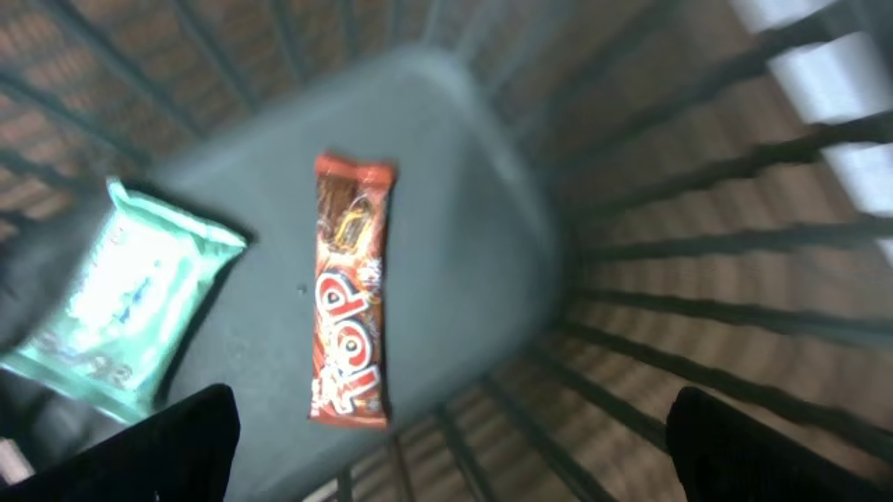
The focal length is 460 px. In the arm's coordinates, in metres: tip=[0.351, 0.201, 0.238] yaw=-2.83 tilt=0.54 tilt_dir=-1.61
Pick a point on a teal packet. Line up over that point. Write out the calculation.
Teal packet: at (98, 350)
Going straight down, the gripper lands at: (383, 317)
Error right in the image ≈ -0.163 m
Error up in the image ≈ -0.016 m
Image right, in the arm's axes = (cos(yaw), sin(yaw)) = (cos(-2.83), sin(-2.83)) = (-0.952, -0.307)
Image up, in the arm's axes = (-sin(yaw), cos(yaw)) = (0.307, -0.952)
Move = error right × image right + error up × image up = -0.163 × (-0.952, -0.307) + (-0.016) × (0.307, -0.952) = (0.150, 0.065) m
New position = tip + move = (0.351, 0.201) + (0.150, 0.065) = (0.501, 0.266) m
Length of the move = √(0.150² + 0.065²) = 0.163 m
Already lined up (within 0.02 m)? 0.163 ≥ 0.02, so no
